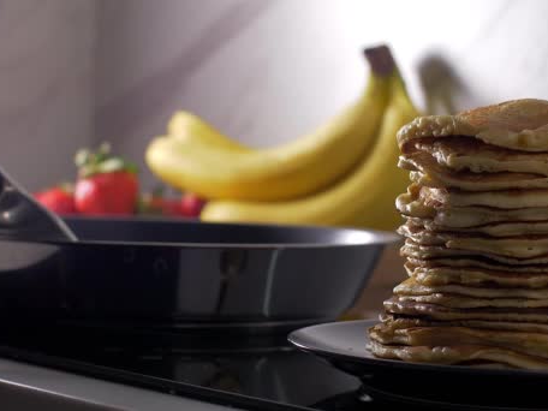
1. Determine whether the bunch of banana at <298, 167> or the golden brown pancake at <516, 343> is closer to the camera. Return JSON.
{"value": "golden brown pancake"}
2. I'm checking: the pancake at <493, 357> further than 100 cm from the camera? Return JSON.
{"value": false}
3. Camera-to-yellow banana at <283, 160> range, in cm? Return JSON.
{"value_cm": 109.1}
